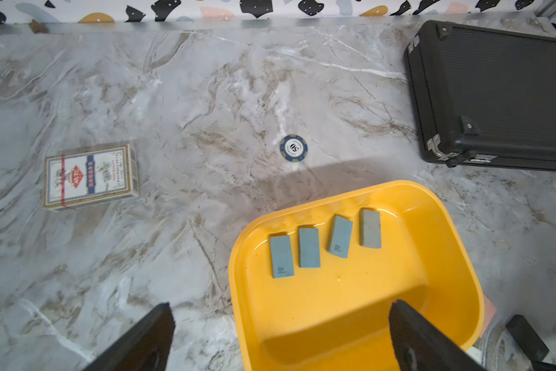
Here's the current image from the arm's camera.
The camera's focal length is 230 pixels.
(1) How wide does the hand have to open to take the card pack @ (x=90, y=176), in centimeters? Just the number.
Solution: 6.1
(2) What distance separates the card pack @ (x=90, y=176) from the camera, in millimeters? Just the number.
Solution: 260
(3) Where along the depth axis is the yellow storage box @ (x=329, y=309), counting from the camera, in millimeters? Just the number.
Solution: 264
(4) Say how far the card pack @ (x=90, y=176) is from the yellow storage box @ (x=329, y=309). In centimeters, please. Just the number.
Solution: 31.1
